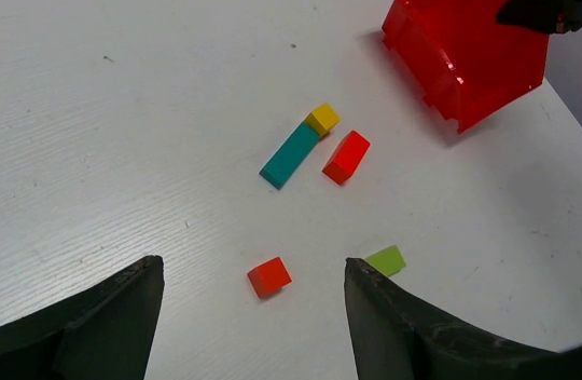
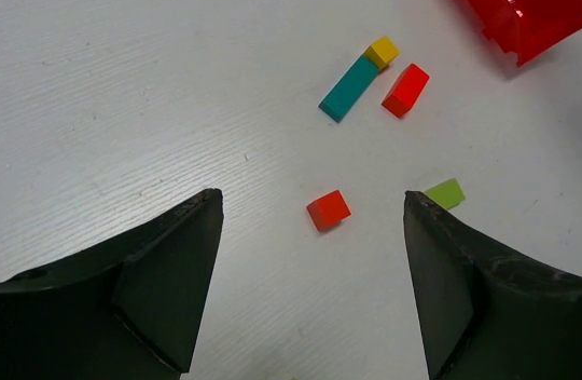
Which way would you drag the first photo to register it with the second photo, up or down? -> Up.
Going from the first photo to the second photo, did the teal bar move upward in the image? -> Yes.
